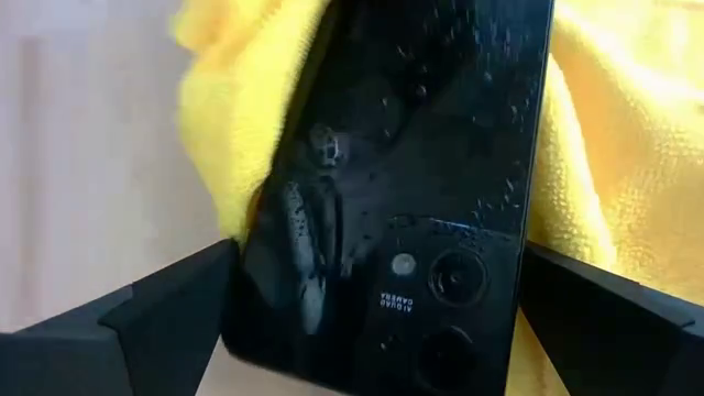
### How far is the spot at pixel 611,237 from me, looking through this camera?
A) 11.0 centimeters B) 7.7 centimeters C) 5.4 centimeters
A)

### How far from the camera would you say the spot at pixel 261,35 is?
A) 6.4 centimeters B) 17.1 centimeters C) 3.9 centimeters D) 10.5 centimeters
D)

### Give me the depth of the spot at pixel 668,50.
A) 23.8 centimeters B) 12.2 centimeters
B)

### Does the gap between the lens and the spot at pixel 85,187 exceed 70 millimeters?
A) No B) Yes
B)

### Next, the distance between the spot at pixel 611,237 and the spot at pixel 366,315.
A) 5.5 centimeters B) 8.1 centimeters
B)

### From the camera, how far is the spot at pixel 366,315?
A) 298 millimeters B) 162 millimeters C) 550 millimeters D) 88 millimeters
D)

